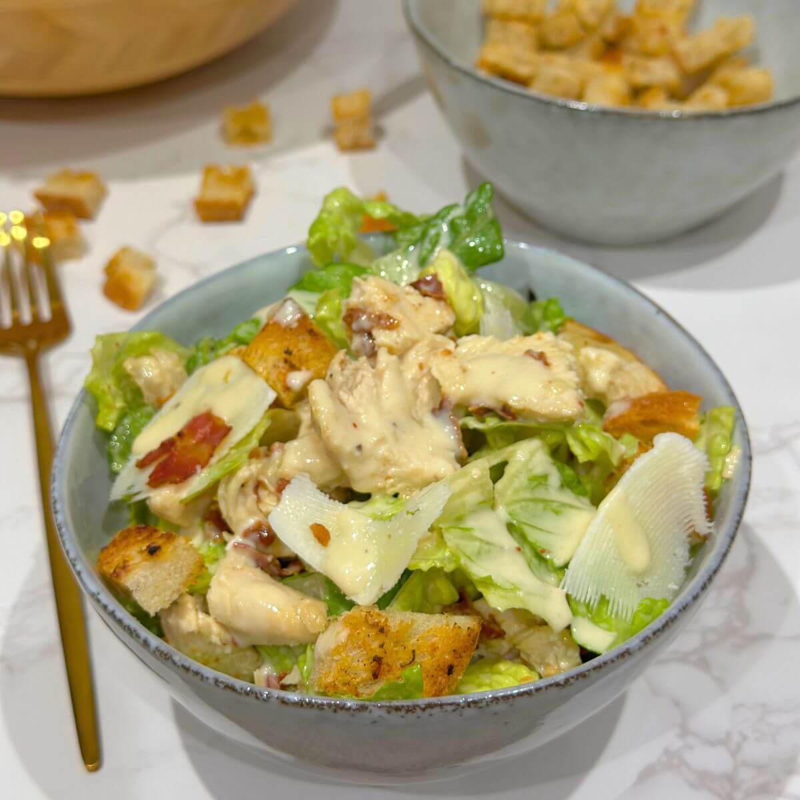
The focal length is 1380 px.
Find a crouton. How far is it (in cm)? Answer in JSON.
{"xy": [393, 651], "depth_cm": 30.6}
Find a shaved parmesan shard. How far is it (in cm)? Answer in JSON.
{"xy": [643, 529], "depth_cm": 33.1}
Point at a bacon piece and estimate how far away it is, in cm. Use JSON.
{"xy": [185, 451], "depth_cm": 35.3}
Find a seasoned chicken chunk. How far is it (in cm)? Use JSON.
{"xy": [507, 375], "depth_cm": 34.8}
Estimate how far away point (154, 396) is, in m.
0.38
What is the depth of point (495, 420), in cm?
35.0
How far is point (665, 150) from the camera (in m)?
0.45
